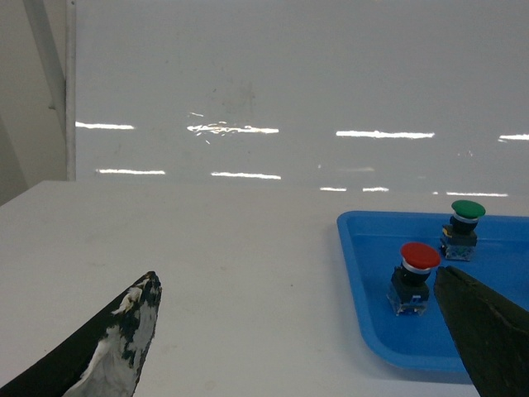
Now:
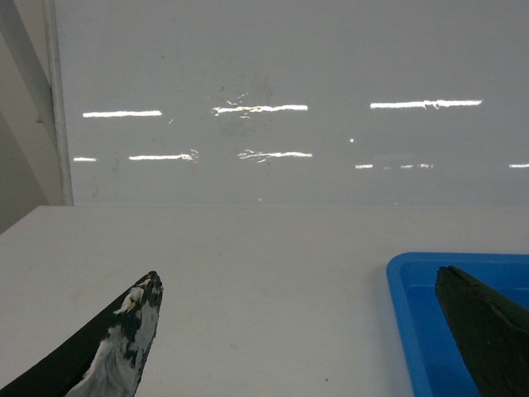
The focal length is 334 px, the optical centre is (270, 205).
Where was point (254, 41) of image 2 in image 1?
[242, 55]
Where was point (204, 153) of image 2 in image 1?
[196, 142]
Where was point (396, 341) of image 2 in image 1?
[342, 266]
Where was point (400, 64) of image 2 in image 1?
[353, 81]
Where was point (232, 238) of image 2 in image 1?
[219, 206]
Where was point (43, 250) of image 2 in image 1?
[55, 211]
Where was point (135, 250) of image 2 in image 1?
[138, 212]
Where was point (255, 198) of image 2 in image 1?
[237, 180]
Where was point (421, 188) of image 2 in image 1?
[368, 177]
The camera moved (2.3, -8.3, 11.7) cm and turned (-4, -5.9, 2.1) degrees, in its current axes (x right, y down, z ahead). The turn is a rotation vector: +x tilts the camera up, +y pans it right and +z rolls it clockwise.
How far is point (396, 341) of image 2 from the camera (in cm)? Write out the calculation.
Same point in image 1: (342, 266)
Lens distortion: small
Corrected for the turn = (342, 266) rotated by (4, 5.9, -2.1) degrees = (380, 240)
Disparity in y = 240 − 341 = -101 px
Pixels from centre = 240 − 205 = 35 px
Depth = (focal length × move down − pixels from centre × move ahead) / disparity = (334 × (-8.3) − 35 × 11.7) / (-101) = (-2772.2 − 409.5) / (-101) = -3181.7 / (-101) = 31.5 cm
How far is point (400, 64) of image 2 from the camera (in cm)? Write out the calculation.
Same point in image 1: (353, 81)
Lens distortion: small
Corrected for the turn = (353, 81) rotated by (4, 5.9, -2.1) degrees = (388, 45)
Disparity in y = 45 − 64 = -19 px
Pixels from centre = 45 − 205 = -160 px
Depth = (focal length × move down − pixels from centre × move ahead) / disparity = (334 × (-8.3) − (-160) × 11.7) / (-19) = (-2772.2 − (-1872)) / (-19) = -900.2 / (-19) = 47.4 cm
